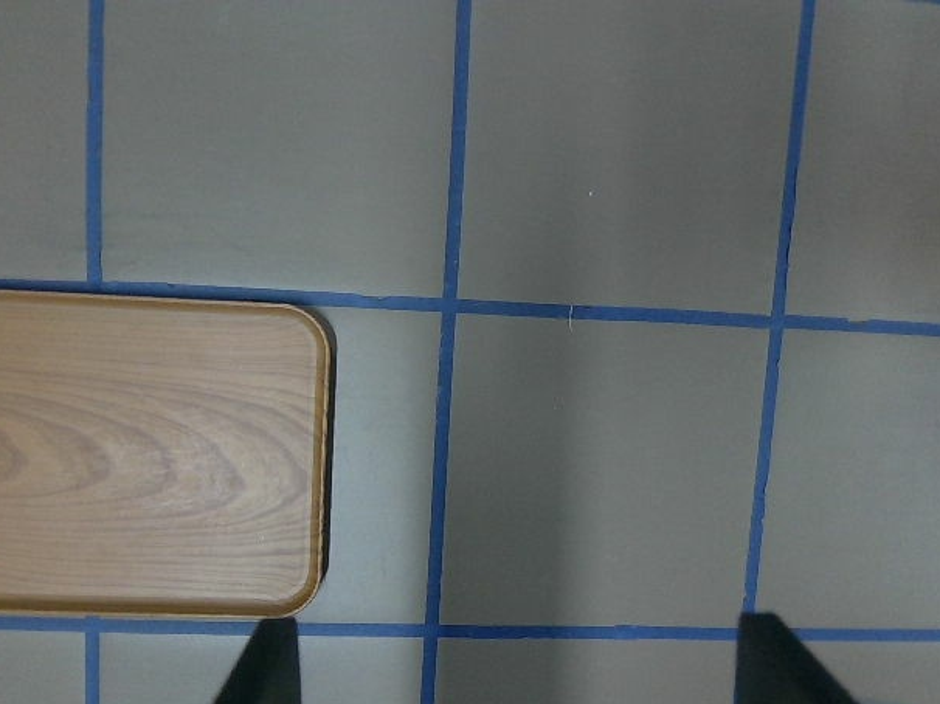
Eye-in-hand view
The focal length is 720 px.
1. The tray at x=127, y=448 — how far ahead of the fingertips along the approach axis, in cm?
33.9cm or so.
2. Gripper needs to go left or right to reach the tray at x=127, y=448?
The answer is left.
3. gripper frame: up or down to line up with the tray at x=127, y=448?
You'd move down.
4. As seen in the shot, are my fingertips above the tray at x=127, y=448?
No.
